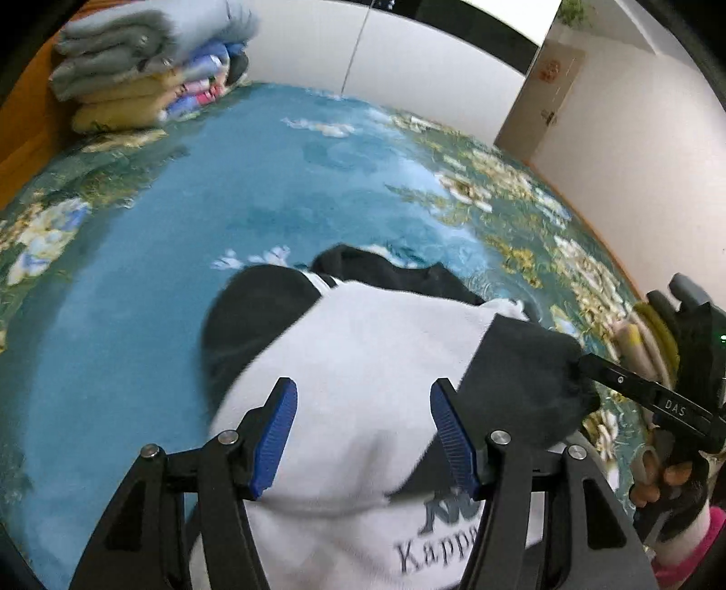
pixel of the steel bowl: steel bowl not visible
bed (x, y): (x=159, y=250)
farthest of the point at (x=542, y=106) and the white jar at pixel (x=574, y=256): can't see any white jar
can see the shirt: yes
